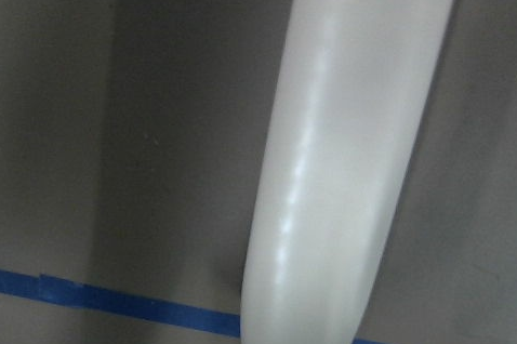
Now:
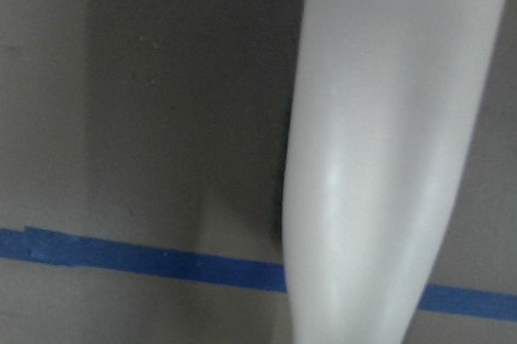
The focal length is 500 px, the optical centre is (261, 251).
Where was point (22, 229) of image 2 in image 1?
[37, 276]
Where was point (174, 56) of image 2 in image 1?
[171, 151]
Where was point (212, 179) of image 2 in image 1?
[195, 246]
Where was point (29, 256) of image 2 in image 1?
[41, 297]
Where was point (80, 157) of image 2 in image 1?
[89, 223]
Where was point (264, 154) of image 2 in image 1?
[238, 230]
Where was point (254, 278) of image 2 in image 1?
[224, 326]
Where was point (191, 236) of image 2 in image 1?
[175, 290]
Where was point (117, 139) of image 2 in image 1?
[120, 210]
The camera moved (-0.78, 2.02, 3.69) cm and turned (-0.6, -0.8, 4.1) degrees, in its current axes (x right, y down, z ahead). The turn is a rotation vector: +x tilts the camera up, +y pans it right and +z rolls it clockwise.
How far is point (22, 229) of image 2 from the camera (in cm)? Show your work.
In image 1: (37, 276)
Lens distortion: small
Without the rotation = (37, 276) rotated by (0.6, 0.8, -4.1) degrees = (48, 286)
Disparity in y = 286 − 229 = 57 px
Pixels from centre = 286 − 251 = 35 px
Depth = (focal length × move down − pixels from centre × move ahead) ÷ disparity = (500 × 2.02 − 35 × 3.69) ÷ 57 = (1010 − 129.15) ÷ 57 = 880.85 ÷ 57 = 15.5 cm
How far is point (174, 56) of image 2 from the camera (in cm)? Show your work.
In image 1: (171, 151)
Lens distortion: small
Without the rotation = (171, 151) rotated by (0.6, 0.8, -4.1) degrees = (171, 152)
Disparity in y = 152 − 56 = 96 px
Pixels from centre = 152 − 251 = -99 px
Depth = (focal length × move down − pixels from centre × move ahead) ÷ disparity = (500 × 2.02 − (-99) × 3.69) ÷ 96 = (1010 − (-365.31)) ÷ 96 = 1375.31 ÷ 96 = 14.3 cm
